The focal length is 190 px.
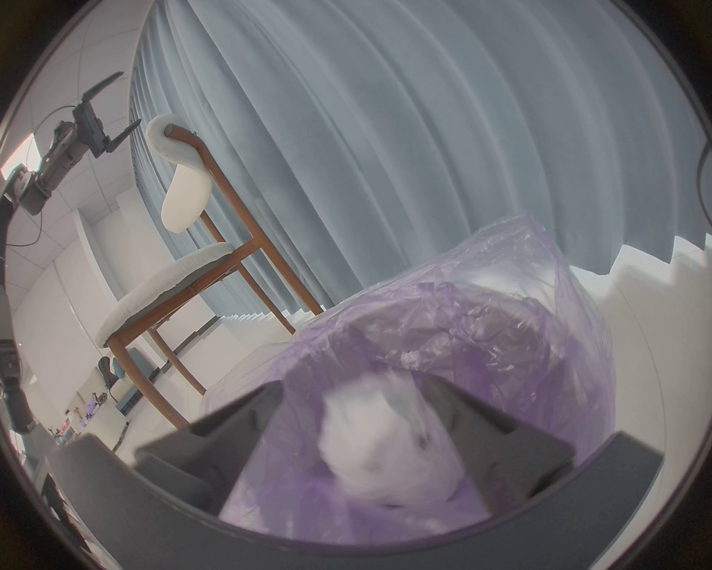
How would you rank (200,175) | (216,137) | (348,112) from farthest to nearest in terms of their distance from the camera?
(216,137) > (200,175) > (348,112)

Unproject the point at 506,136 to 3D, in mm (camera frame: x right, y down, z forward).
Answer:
(232, -228, 199)

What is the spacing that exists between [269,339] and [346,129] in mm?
958

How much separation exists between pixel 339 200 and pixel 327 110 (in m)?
0.239

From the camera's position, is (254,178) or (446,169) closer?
(446,169)

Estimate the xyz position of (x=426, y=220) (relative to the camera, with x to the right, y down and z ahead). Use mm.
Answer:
(145, -130, 367)

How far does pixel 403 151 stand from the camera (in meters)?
0.308

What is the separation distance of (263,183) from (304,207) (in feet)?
0.516

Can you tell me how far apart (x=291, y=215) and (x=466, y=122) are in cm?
50.5

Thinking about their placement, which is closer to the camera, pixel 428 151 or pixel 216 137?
pixel 428 151

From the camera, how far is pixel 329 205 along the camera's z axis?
444 millimetres

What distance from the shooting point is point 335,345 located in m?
0.188

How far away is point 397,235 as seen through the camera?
493 mm

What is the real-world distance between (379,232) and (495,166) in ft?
1.007

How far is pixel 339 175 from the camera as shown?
0.429 metres

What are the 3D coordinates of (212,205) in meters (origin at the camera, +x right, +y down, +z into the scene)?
(-0.698, -0.387, 0.765)

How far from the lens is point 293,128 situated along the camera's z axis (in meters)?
0.373

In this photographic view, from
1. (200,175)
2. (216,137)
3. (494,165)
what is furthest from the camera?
(216,137)

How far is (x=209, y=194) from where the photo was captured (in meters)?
0.474

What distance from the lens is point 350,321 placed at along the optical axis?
18.8 cm

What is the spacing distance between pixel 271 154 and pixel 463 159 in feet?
1.656

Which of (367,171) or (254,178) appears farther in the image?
(254,178)

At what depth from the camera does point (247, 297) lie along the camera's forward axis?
1415 millimetres
